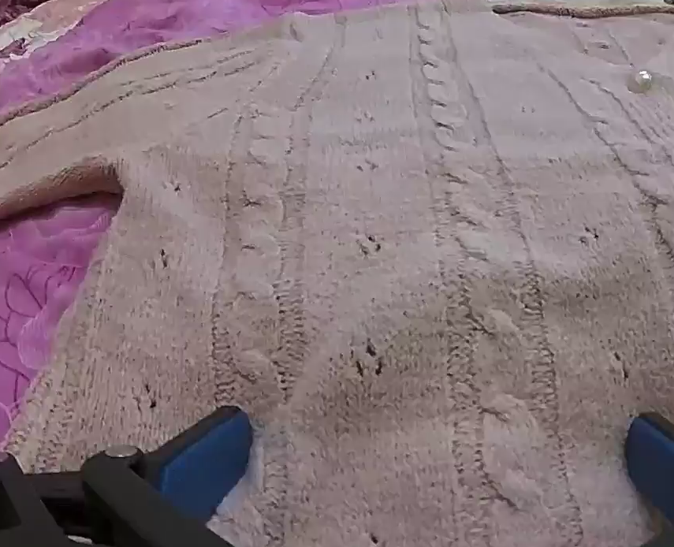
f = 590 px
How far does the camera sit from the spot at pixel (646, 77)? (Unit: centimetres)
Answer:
25.0 cm or so.
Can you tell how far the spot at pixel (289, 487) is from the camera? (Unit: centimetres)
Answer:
Looks like 12.9 cm.
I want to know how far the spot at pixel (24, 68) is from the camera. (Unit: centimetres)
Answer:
Approximately 43.7 cm.
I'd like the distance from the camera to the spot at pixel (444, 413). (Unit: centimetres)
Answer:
Maybe 13.8 cm.
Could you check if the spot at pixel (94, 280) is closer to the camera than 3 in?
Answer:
No
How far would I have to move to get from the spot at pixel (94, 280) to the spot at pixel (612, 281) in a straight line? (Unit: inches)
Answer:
Estimated: 6.4 in.
